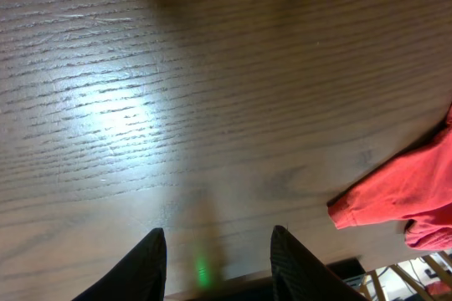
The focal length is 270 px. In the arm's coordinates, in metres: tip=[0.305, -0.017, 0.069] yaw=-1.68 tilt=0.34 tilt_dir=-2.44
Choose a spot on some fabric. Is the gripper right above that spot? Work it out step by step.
Fabric: at (426, 188)
Going straight down, the gripper lands at: (181, 124)
Gap right in the image ≈ 0.209 m
Gap up in the image ≈ -0.088 m
Image right, in the arm's axes = (cos(yaw), sin(yaw)) = (cos(-1.68), sin(-1.68)) = (-0.109, -0.994)
Image up, in the arm's axes = (-sin(yaw), cos(yaw)) = (0.994, -0.109)
Move = gap right × image right + gap up × image up = 0.209 × (-0.109, -0.994) + (-0.088) × (0.994, -0.109) = (-0.110, -0.198) m
Goal = tip + move = (0.305, -0.017) + (-0.110, -0.198) = (0.195, -0.215) m
Length of the move = √((-0.110)² + (-0.198)²) = 0.227 m
Lined up (within 0.02 m)? 0.227 ≥ 0.02, so no
